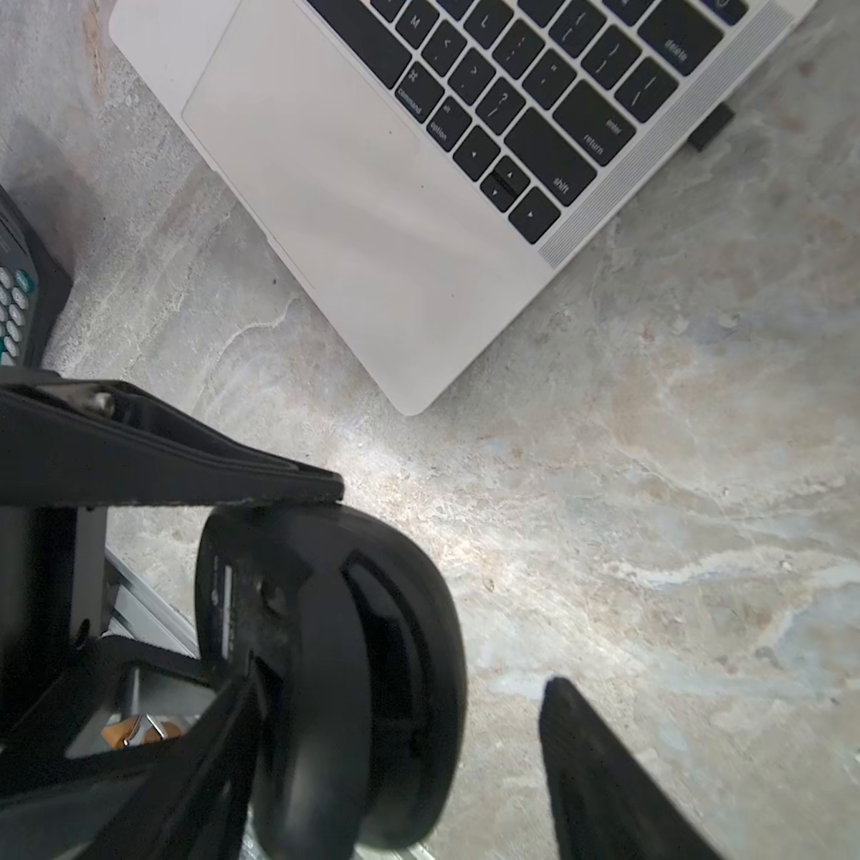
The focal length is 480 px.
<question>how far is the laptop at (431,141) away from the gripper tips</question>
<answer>22 cm</answer>
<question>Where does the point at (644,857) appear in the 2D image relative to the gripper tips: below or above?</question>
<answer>below</answer>
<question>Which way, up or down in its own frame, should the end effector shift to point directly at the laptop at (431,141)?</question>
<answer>up</answer>
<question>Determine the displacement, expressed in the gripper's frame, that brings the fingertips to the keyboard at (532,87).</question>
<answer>right: 5 cm, up: 12 cm and forward: 18 cm</answer>
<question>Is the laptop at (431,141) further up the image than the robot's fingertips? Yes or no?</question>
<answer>yes</answer>
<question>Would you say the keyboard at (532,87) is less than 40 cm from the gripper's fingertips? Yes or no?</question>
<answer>yes</answer>
